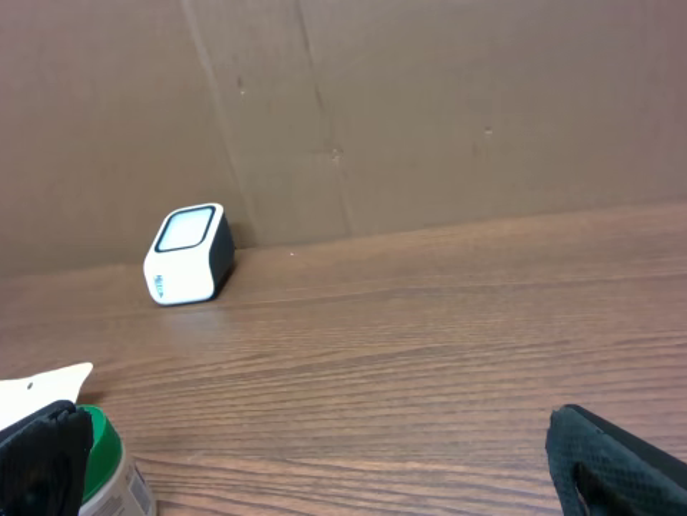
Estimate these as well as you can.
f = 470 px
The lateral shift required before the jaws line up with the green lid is 13cm to the left.
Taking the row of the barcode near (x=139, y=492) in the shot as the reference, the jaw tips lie above it.
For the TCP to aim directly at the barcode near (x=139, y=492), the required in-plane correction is 12cm to the left and 18cm down.
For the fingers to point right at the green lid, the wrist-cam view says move down.
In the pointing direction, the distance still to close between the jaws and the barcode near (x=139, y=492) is 13cm.
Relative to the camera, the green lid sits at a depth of 26cm.
